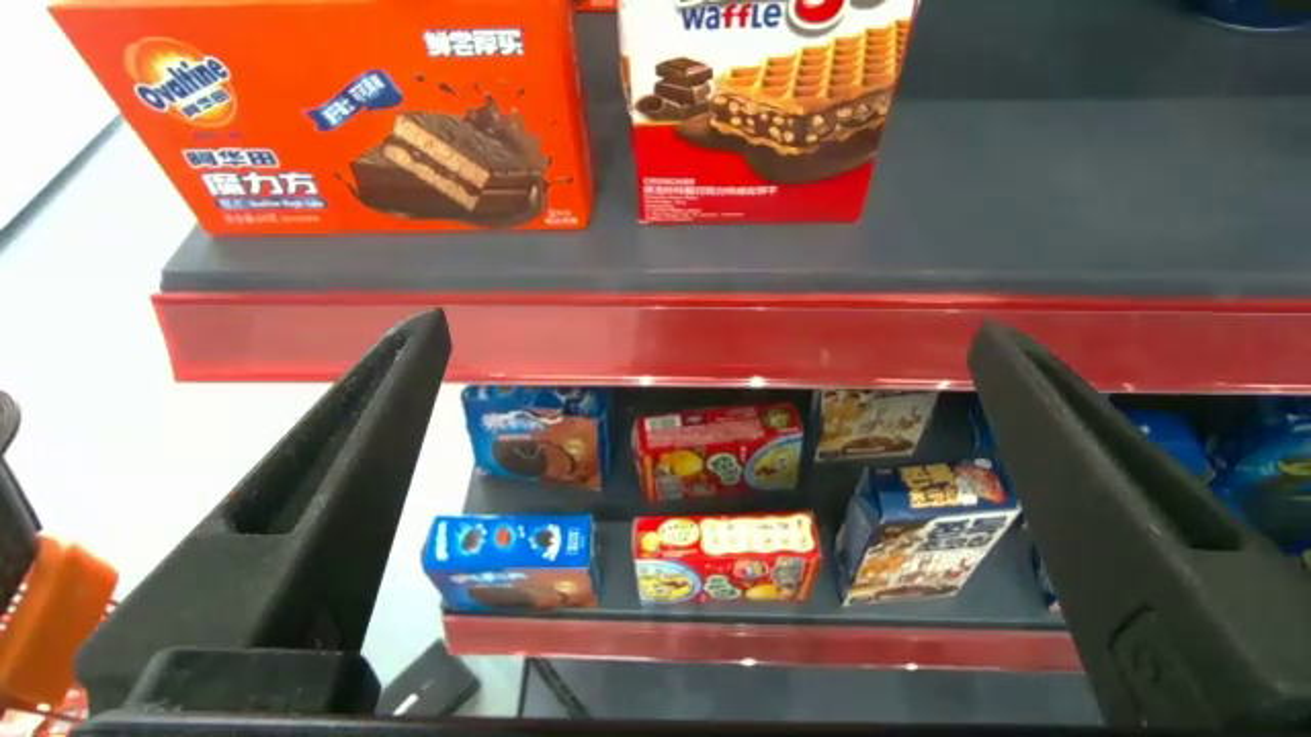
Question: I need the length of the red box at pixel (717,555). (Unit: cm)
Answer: 14.1 centimetres

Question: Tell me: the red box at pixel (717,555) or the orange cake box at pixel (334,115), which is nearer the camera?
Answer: The orange cake box

